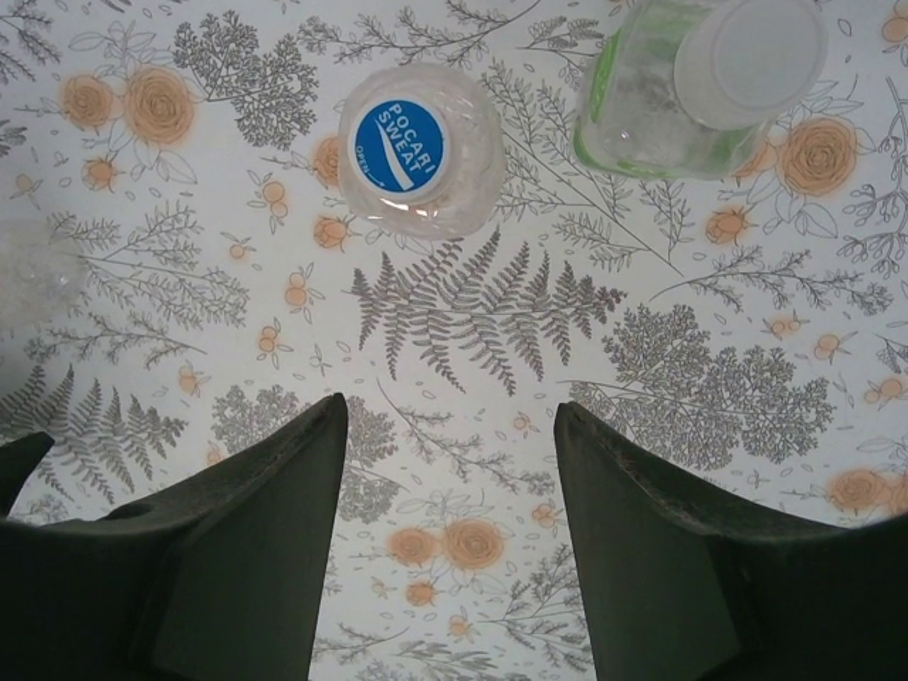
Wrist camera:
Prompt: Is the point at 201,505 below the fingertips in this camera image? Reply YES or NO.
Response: YES.

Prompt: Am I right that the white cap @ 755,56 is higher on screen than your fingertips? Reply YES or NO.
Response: YES.

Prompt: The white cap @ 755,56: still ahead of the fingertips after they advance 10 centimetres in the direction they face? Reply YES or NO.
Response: NO.

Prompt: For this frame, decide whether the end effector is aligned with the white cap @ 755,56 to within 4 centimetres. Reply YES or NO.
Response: NO.

